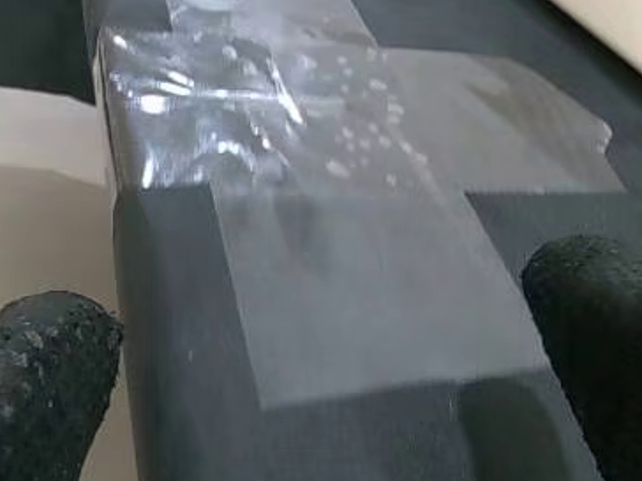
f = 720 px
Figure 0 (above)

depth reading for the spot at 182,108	166 millimeters
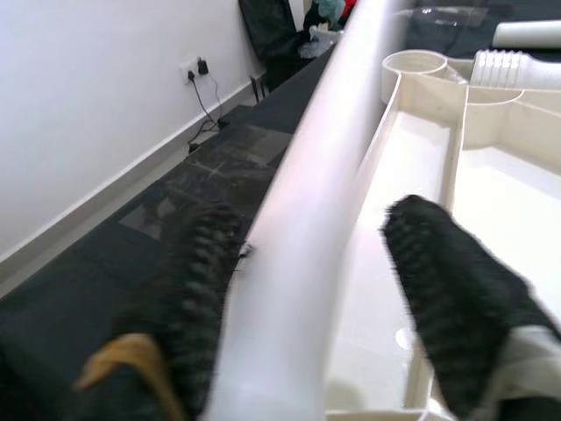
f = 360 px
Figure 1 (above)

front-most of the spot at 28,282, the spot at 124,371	the spot at 124,371
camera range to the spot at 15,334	183 millimeters
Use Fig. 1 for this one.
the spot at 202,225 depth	84 millimeters
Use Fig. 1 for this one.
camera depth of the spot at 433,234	78 millimeters
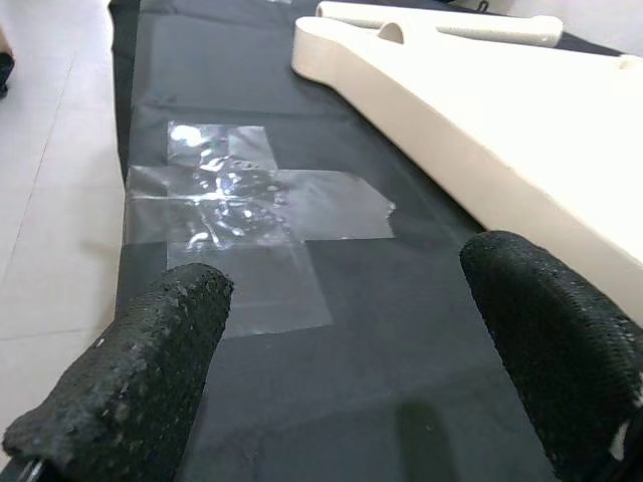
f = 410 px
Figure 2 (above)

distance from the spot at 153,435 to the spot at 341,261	133 millimeters
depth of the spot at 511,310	84 millimeters
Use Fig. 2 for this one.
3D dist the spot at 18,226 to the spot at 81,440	1228 millimeters
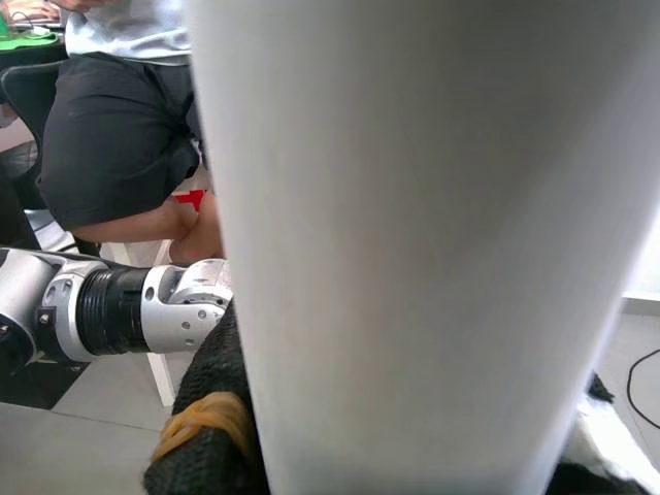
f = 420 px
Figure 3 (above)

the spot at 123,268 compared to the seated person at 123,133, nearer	the spot at 123,268
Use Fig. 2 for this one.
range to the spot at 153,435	65 millimeters
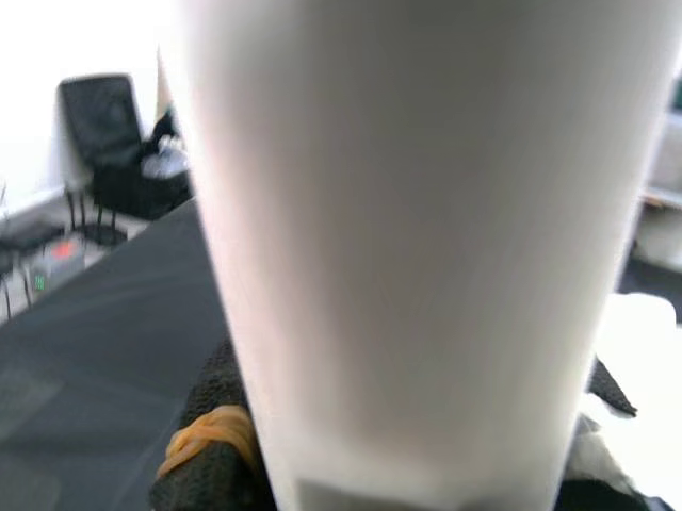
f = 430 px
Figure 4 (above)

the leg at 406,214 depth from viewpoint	45 millimeters
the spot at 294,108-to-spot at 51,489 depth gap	152 millimeters
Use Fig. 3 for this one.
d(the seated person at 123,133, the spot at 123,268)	514 millimeters
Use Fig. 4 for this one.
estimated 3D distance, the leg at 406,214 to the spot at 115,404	250 millimeters
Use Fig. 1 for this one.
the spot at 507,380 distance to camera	61 millimeters
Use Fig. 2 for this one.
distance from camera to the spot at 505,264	86 millimeters
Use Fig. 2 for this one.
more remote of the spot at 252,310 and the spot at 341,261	the spot at 341,261
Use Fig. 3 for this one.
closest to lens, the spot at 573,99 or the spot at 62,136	the spot at 573,99
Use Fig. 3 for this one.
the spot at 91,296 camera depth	264 millimeters
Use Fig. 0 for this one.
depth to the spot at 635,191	191 millimeters
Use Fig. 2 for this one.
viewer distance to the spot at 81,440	52 millimeters
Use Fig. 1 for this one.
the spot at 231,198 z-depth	241 millimeters
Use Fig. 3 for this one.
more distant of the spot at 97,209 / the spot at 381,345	the spot at 97,209
